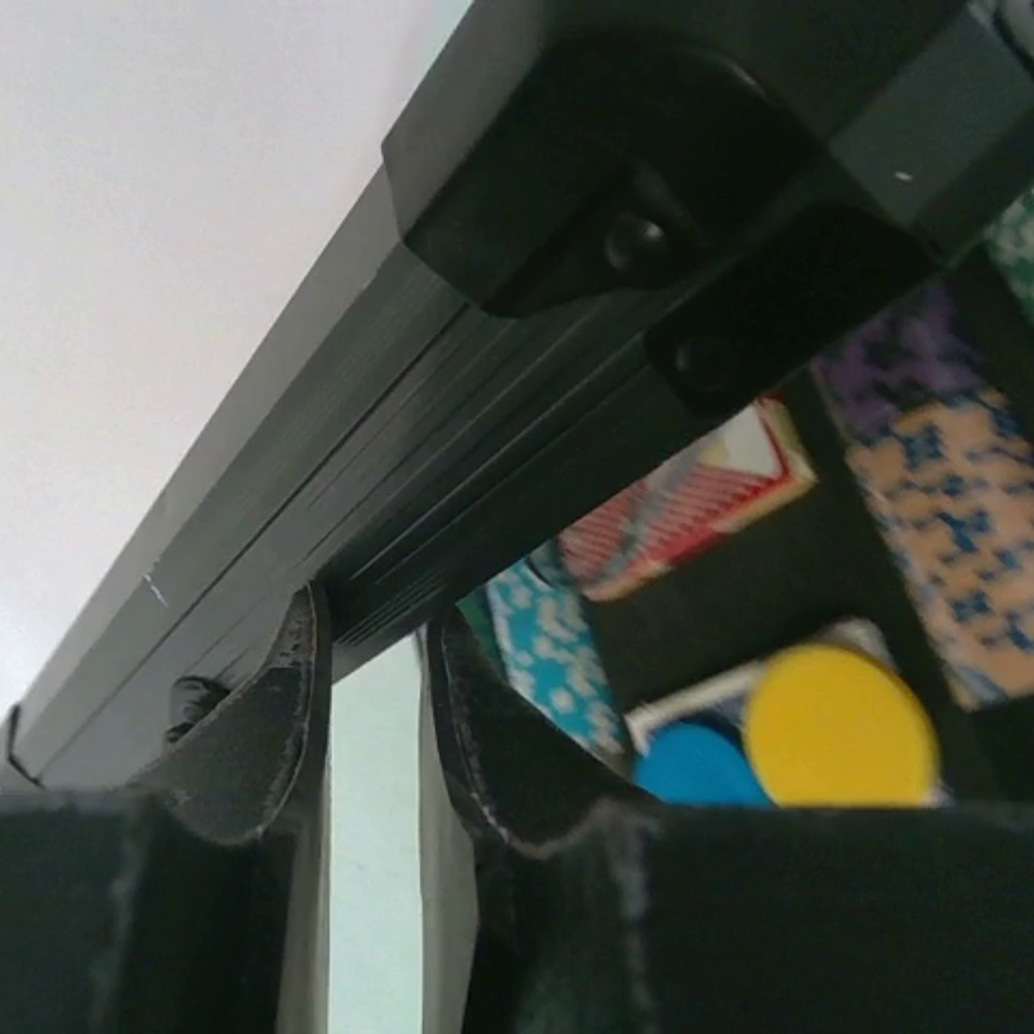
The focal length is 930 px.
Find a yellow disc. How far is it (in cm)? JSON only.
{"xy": [839, 737], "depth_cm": 24.0}
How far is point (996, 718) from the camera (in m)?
0.22
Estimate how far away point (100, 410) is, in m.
0.59
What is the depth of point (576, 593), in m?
0.34
